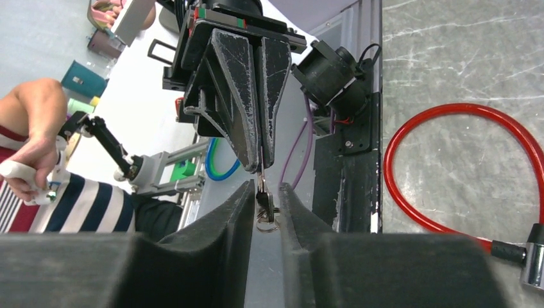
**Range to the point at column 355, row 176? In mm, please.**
457 millimeters

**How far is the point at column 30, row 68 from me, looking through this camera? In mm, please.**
2260 millimeters

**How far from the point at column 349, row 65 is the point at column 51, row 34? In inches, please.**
118.7 inches

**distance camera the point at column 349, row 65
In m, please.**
0.411 meters

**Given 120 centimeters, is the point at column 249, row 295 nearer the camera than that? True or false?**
True

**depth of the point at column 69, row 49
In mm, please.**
2467 millimeters

